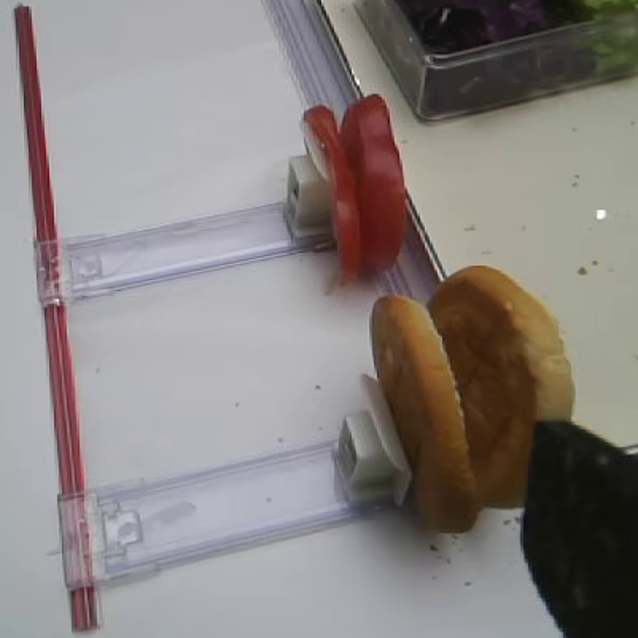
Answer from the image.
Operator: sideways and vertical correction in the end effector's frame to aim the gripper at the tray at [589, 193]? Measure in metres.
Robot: Move 0.191 metres right and 0.027 metres down.
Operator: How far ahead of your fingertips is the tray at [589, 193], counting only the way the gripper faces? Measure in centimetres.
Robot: About 29.4 centimetres.
